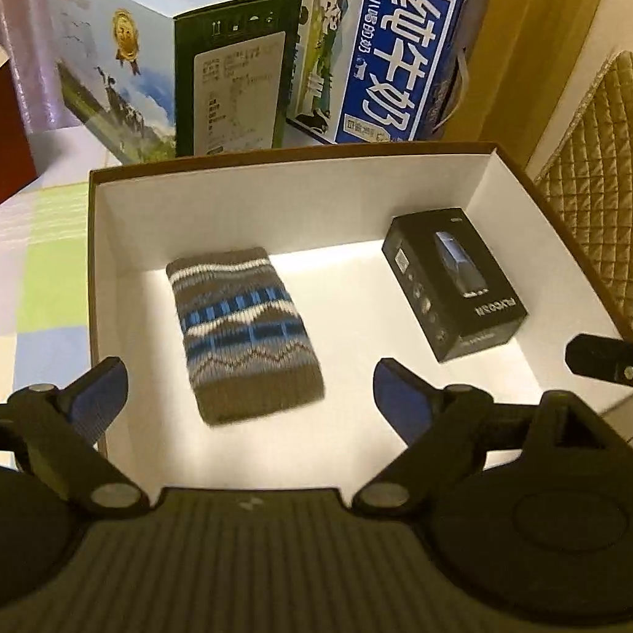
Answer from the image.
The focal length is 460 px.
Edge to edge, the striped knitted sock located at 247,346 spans 3.4 in.
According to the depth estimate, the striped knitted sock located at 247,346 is 12.5 in from the camera.
